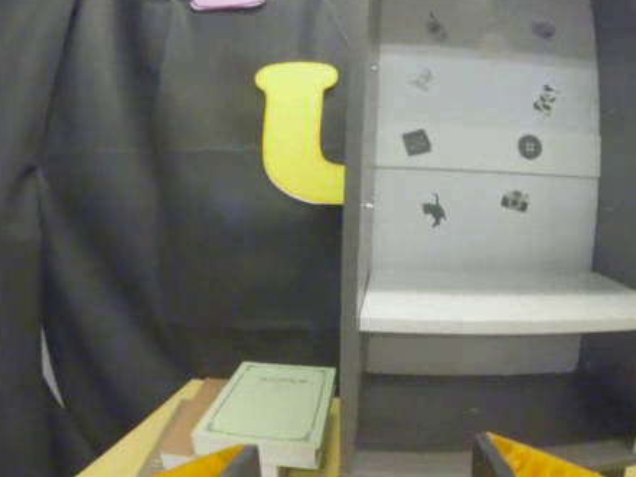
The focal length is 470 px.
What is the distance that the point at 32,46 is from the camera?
82.9 cm

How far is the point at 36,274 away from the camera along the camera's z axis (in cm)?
87.7

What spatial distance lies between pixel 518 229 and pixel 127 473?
0.754 meters

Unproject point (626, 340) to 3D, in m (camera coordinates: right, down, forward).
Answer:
(0.399, 0.159, 0.492)

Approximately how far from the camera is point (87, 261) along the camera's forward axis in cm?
93.8

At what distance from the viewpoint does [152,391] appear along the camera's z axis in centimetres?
94.5

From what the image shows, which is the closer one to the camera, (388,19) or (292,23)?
(388,19)

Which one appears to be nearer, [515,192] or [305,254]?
[515,192]

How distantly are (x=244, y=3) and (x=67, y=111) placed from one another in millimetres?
497

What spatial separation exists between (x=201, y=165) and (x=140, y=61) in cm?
33.6

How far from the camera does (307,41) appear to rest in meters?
0.905

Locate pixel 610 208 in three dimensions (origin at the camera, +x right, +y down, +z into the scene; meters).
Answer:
(0.442, -0.048, 0.596)

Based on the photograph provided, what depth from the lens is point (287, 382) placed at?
0.736m

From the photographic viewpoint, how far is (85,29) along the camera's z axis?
90.4 centimetres

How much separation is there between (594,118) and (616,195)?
164 mm

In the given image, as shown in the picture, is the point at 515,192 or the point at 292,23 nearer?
the point at 515,192

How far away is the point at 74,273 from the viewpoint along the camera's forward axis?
926 mm

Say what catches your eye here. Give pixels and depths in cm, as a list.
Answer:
- grey cabinet (501, 169): 67.0 cm
